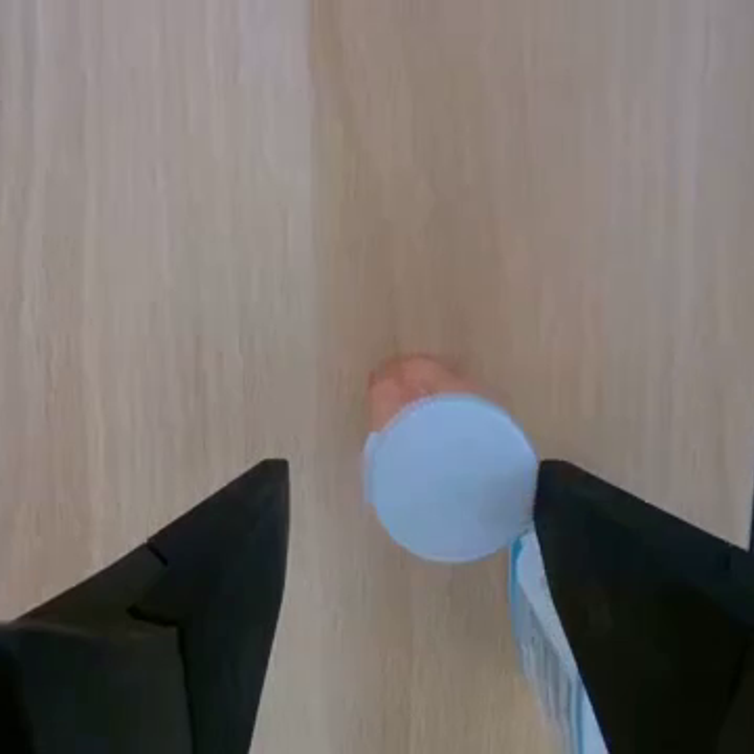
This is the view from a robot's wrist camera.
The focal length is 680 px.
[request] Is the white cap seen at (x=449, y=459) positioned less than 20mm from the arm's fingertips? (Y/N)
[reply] Y
